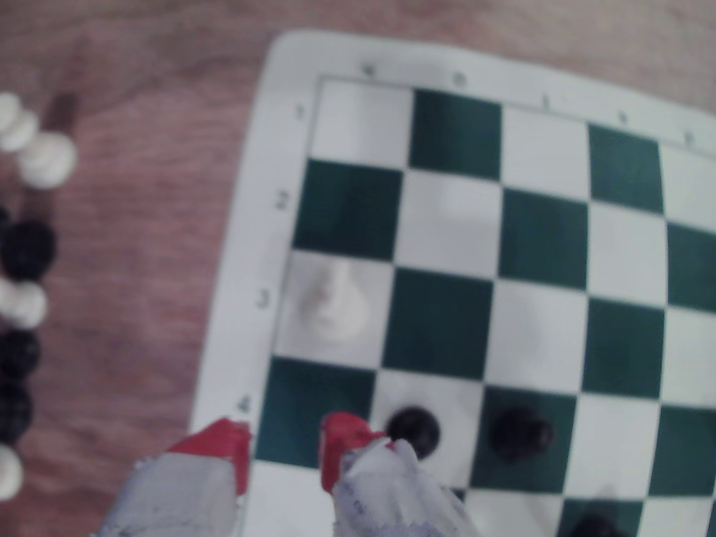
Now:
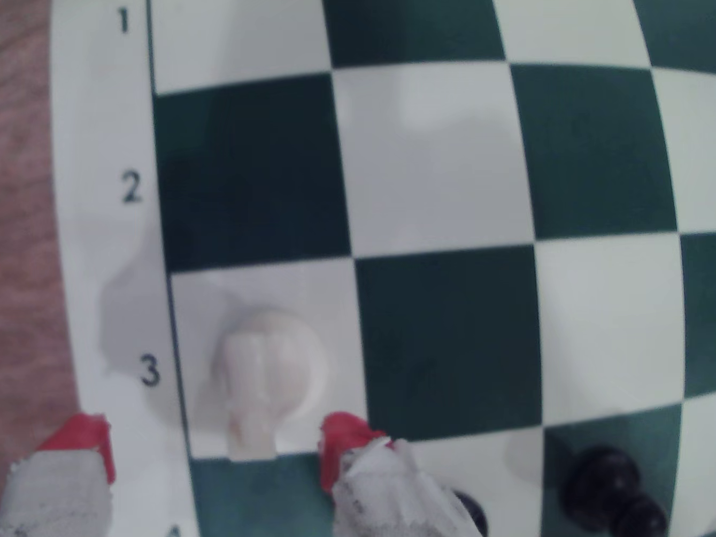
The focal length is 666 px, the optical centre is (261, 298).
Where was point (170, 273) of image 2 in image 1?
[291, 250]
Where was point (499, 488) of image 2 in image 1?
[453, 417]
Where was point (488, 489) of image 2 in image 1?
[445, 413]
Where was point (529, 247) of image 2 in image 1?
[491, 282]
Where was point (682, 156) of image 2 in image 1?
[597, 252]
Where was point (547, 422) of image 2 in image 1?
[486, 381]
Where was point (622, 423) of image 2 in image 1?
[535, 397]
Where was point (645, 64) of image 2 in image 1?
[585, 199]
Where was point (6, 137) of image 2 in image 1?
[211, 153]
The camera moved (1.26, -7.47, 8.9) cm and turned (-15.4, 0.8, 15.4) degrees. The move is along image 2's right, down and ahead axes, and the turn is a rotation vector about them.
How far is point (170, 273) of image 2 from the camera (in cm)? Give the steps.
Match in image 1: (291, 250)
Lens distortion: small
Without the rotation = (291, 250) rotated by (15.4, -0.8, -15.4) degrees = (244, 59)
Disparity in y = 59 - 273 = -214 px
Pixels from centre = 59 - 298 = -239 px
Depth = (focal length * move down - pixels from centre * move ahead) / disparity = (666 * (-7.47) - (-239) * 8.9) / (-214) = (-4975.02 - (-2127.1)) / (-214) = -2847.92 / (-214) = 13.3 cm
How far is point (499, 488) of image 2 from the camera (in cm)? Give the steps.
Match in image 1: (453, 417)
Lens distortion: too large to triangulate
Depth by eye: about 12.5 cm
